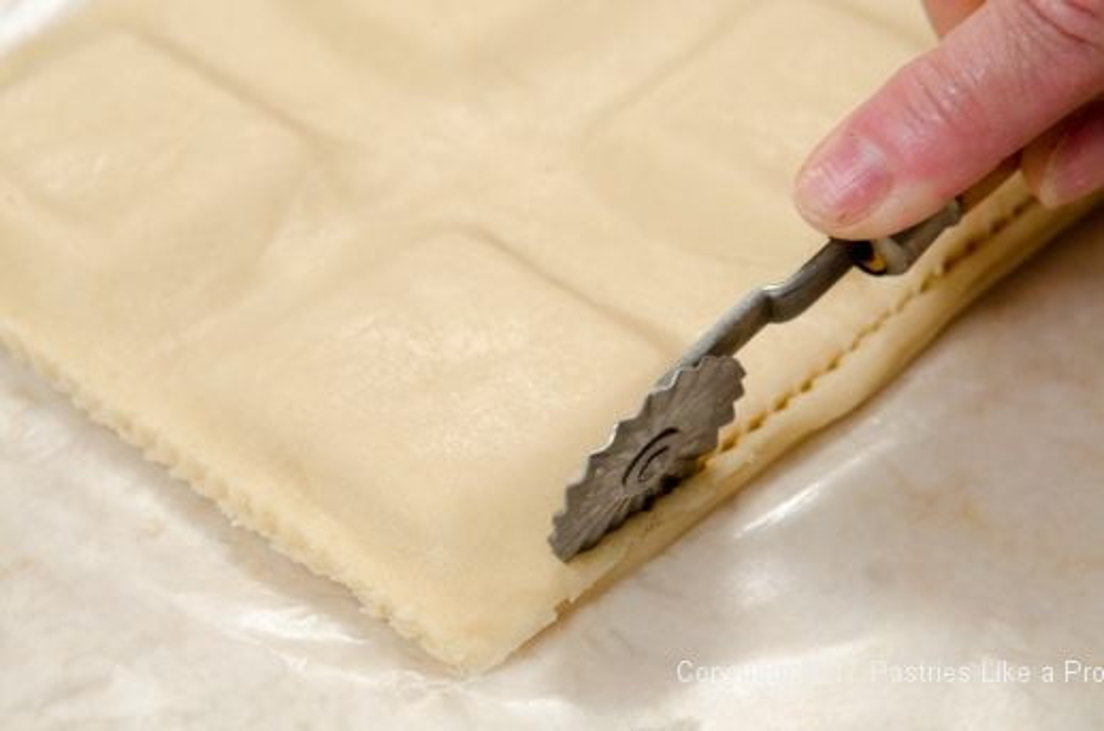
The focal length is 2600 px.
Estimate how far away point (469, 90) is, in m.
0.43
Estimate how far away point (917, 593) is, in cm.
38.0
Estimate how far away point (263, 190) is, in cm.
41.8
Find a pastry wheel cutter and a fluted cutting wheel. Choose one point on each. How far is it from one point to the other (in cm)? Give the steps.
Pastry wheel cutter: at (719, 384), depth ≈ 37.0 cm
Fluted cutting wheel: at (648, 452), depth ≈ 36.9 cm
Gap in the image plane ≈ 1.4 cm
Depth gap = 37.0 − 36.9 = 0.1 cm
Distance = √(gap in the image plane² + depth gap²) = √(1.4² + 0.1²) = 1.4 cm
